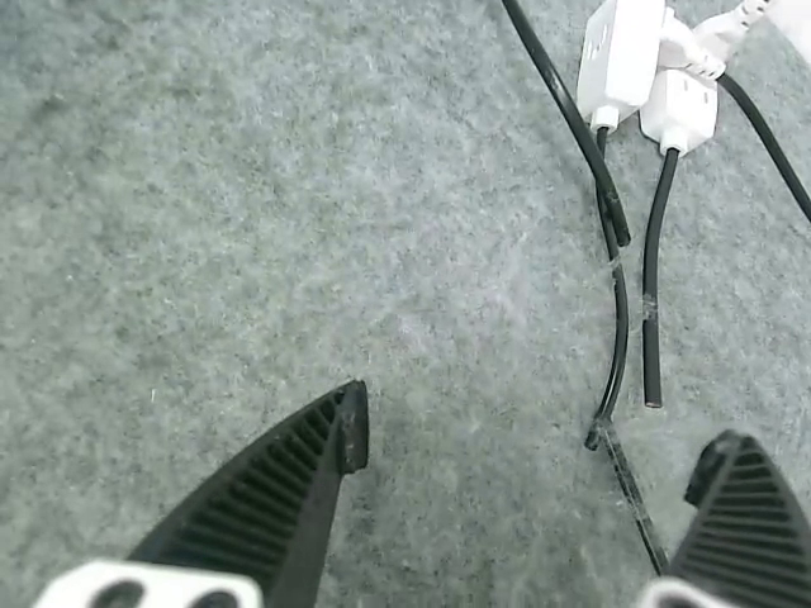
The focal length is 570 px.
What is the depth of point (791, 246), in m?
0.257
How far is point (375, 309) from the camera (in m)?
0.171
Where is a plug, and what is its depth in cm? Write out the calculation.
Position in the image: (679, 113)
Opposite edges: (678, 70), (678, 150)
Apparent span = 150 - 70 = 80 px
Actual span ~ 3.3 cm
Depth = focal length * actual span / apparent span = 570 * 3.3 / 80 = 23.5 cm
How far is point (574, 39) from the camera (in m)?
0.242
